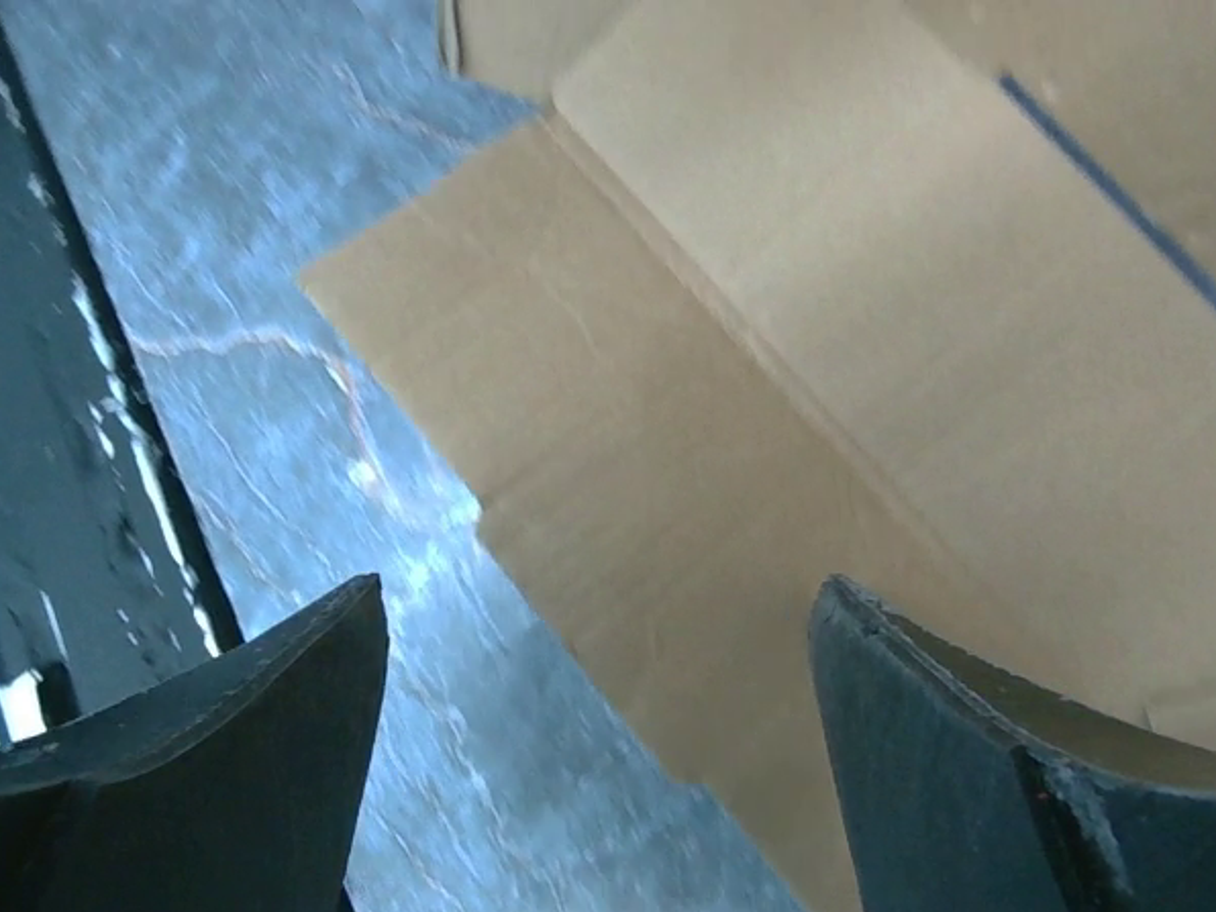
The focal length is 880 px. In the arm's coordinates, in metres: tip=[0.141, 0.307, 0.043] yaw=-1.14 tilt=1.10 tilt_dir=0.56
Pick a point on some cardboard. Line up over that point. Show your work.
Cardboard: pixel (786, 335)
Where the gripper would land: (628, 602)
Error right in the picture ≈ 0.032 m
Error up in the picture ≈ 0.055 m
Picture right, in the arm's axes = (cos(yaw), sin(yaw)) = (cos(-1.14), sin(-1.14)) = (0.418, -0.909)
Picture up, in the arm's axes = (-sin(yaw), cos(yaw)) = (0.909, 0.418)
Move = error right · picture right + error up · picture up = 0.032 · (0.418, -0.909) + 0.055 · (0.909, 0.418) = (0.063, -0.006) m
Goal = tip + move = (0.141, 0.307) + (0.063, -0.006) = (0.204, 0.301) m
Distance to move = √(0.063² + (-0.006)²) = 0.063 m
Lined up to begin with (within 0.02 m)? 0.063 ≥ 0.02, so no
